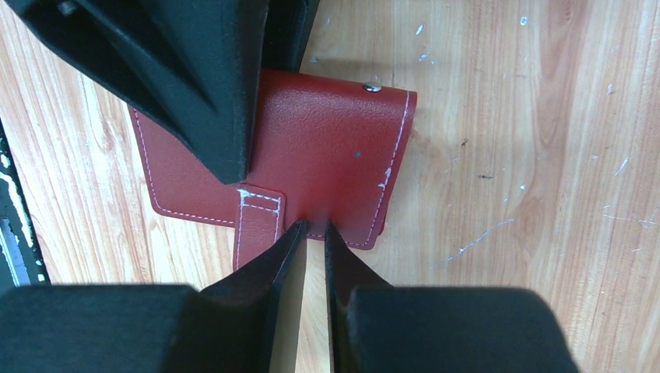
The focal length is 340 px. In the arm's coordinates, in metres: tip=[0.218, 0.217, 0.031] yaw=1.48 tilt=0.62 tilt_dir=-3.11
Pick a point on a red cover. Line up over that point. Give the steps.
Red cover: at (333, 127)
Going straight down, the gripper lands at: (318, 216)
Offset right in the image ≈ 0.010 m
Offset up in the image ≈ 0.045 m
Image right, in the arm's axes = (cos(yaw), sin(yaw)) = (cos(1.48), sin(1.48)) = (0.091, 0.996)
Image up, in the arm's axes = (-sin(yaw), cos(yaw)) = (-0.996, 0.091)
Move = offset right × image right + offset up × image up = 0.010 × (0.091, 0.996) + 0.045 × (-0.996, 0.091) = (-0.044, 0.014) m
New position = tip + move = (0.218, 0.217) + (-0.044, 0.014) = (0.174, 0.231) m
Length of the move = √((-0.044)² + 0.014²) = 0.046 m
Already lined up (within 0.02 m)? 0.046 ≥ 0.02, so no
